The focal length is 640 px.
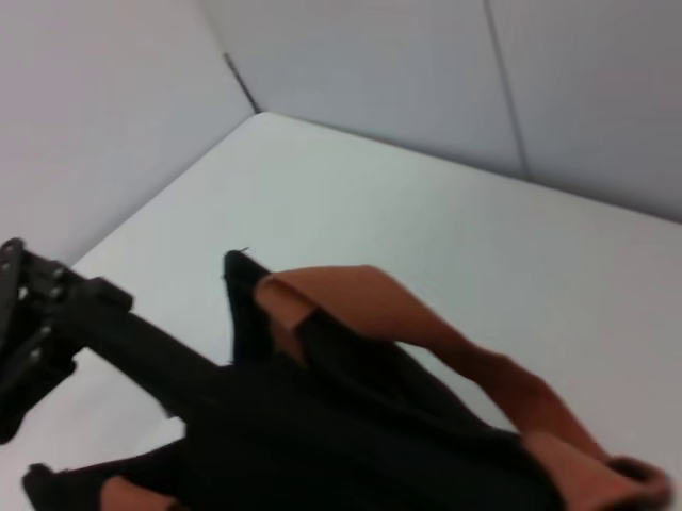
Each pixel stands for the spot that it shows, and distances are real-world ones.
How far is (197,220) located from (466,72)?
13.34 inches

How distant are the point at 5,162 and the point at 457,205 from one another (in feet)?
1.45

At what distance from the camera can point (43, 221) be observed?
0.69m

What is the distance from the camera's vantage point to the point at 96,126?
2.259 ft

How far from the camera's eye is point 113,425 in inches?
20.87

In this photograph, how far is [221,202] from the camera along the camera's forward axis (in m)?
0.70

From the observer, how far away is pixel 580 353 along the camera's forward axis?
0.41 metres

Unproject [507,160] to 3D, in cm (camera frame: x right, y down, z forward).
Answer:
(13.3, -8.1, 54.1)

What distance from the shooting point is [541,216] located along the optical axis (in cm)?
50.0

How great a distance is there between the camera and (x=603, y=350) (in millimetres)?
402

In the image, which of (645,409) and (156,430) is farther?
(156,430)

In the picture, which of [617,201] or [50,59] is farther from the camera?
[50,59]

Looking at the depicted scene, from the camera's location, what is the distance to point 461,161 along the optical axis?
23.19 inches

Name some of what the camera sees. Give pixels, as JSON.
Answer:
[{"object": "strap", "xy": [372, 308]}]

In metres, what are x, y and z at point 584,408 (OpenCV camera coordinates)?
(0.138, 0.089, 0.381)

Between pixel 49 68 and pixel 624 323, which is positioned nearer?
pixel 624 323

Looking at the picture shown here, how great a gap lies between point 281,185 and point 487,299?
291 millimetres

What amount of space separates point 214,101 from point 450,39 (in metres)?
0.39
